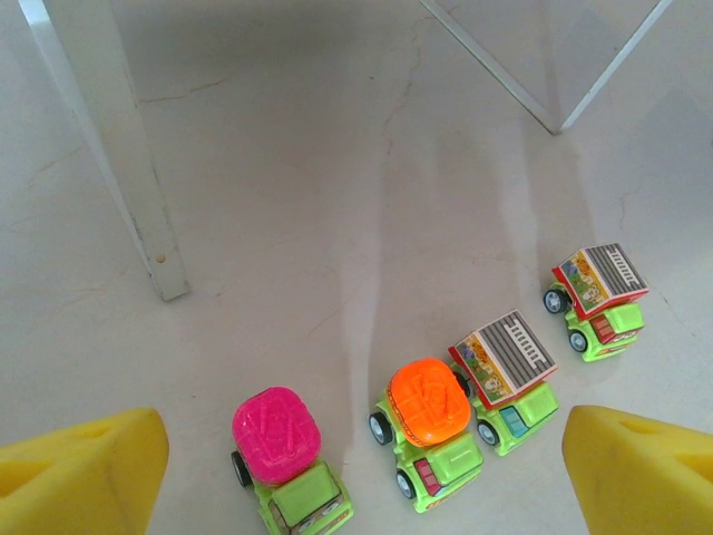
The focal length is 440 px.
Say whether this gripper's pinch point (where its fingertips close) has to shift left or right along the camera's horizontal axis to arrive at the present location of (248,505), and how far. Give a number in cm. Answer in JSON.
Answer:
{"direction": "left", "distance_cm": 4.1}

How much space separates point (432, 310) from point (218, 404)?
0.108 metres

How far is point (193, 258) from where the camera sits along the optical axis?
203mm

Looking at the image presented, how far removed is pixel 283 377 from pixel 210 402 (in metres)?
0.031

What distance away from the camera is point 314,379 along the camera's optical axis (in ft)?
0.614

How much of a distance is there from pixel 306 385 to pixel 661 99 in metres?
0.396

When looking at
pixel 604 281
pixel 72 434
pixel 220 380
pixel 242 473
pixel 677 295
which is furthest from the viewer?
pixel 677 295

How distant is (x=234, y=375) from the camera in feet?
0.592

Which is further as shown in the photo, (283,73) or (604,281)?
(283,73)

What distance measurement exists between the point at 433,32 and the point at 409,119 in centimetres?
11.5

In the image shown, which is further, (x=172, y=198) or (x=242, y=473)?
(x=172, y=198)

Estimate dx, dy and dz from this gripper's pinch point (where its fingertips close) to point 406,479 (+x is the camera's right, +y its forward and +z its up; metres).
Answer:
(0.017, 0.072, -0.046)

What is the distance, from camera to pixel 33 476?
7.1 centimetres

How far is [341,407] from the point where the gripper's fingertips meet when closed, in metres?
0.093

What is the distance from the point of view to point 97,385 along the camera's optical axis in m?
0.167

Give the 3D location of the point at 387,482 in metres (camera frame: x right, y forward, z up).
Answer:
(0.012, 0.173, -0.085)

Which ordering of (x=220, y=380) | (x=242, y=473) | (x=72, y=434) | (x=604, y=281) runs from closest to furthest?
1. (x=72, y=434)
2. (x=242, y=473)
3. (x=220, y=380)
4. (x=604, y=281)

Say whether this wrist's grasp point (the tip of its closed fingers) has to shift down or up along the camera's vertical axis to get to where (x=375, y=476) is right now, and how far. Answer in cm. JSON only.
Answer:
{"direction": "down", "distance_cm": 4.8}

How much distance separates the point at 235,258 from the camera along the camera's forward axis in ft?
0.683

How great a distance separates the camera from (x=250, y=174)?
0.236 meters

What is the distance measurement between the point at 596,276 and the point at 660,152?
0.202m

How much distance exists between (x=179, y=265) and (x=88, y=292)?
0.157ft

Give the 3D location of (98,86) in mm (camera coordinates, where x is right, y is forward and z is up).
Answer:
(-60, 100, 42)

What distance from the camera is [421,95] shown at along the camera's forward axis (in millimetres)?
305

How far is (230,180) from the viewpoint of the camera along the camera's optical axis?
23.1 cm

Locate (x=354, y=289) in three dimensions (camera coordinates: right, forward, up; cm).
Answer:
(-0.1, 21.4, -1.1)

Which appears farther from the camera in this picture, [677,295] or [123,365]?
[677,295]
